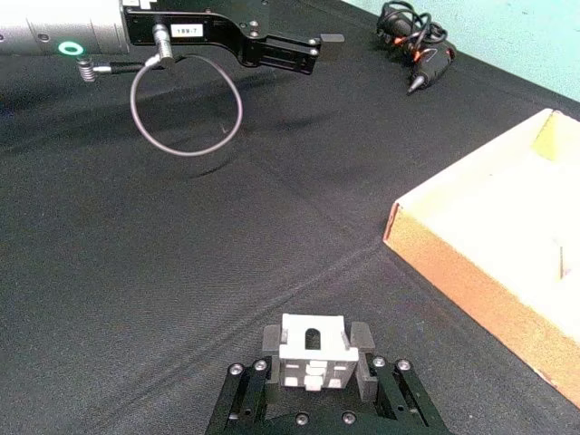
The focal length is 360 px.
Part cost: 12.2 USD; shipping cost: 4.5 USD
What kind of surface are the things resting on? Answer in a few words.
A black cloth-like surface
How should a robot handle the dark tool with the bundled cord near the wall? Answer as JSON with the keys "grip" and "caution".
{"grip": "hold it by its body", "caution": "keep the cord from snagging and avoid the pointed tip"}
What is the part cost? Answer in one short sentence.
The part cost is 12.2 USD.
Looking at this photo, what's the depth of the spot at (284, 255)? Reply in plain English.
From where the picture was taken, the spot at (284, 255) is about 0.243 metres away.
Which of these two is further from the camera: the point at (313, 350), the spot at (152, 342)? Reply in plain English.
Seen from the camera, of the point at (313, 350) and the spot at (152, 342) the further one is the spot at (152, 342).
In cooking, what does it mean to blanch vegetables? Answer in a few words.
Boil briefly, then chill quickly
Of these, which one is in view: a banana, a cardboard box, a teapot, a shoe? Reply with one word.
Box
